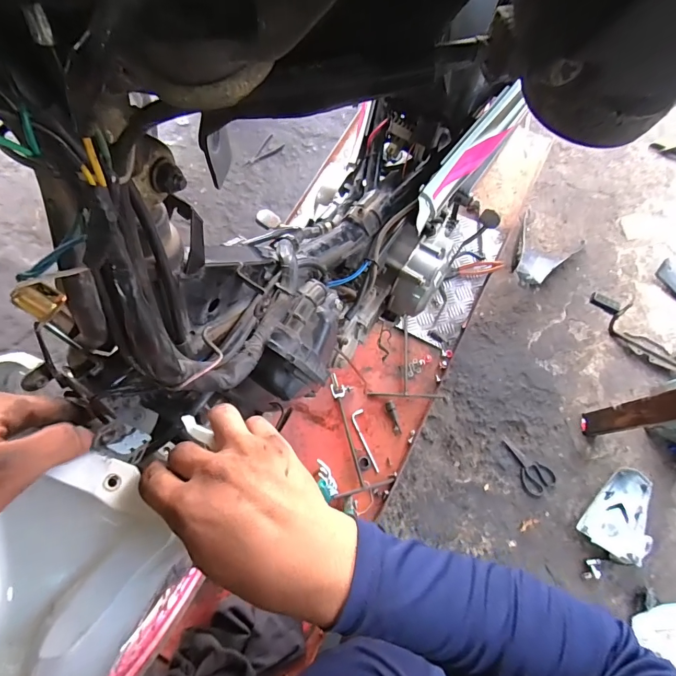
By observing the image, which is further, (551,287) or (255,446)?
(551,287)

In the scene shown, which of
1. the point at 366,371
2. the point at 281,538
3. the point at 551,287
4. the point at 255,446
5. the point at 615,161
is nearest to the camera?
the point at 281,538

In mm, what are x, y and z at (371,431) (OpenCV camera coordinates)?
(84, 232, 973)

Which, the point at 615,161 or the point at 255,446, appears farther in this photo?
the point at 615,161

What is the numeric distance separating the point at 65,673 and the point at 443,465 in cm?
121.1

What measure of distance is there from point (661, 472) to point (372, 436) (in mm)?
1042

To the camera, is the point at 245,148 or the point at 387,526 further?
the point at 245,148

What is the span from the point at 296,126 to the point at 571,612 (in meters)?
2.011

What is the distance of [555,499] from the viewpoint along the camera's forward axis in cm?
127.0

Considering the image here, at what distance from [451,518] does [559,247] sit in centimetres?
112.7

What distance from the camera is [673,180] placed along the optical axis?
5.292 ft

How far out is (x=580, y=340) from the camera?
1.429 metres

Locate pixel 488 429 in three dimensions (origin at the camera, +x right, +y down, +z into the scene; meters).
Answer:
(0.527, 0.319, 1.365)

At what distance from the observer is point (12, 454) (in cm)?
19.7

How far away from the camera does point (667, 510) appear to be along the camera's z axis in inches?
49.56

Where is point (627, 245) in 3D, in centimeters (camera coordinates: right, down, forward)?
(115.2, -36.7, 155.2)

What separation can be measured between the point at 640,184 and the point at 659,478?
1.185 metres

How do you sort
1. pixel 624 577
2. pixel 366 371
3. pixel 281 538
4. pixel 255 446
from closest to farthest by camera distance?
pixel 281 538 < pixel 255 446 < pixel 366 371 < pixel 624 577

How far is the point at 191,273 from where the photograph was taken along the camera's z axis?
0.908ft

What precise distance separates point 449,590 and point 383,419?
2.449 feet

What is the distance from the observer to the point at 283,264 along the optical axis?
390mm

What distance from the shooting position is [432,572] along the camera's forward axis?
0.239m

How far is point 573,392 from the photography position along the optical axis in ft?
4.524
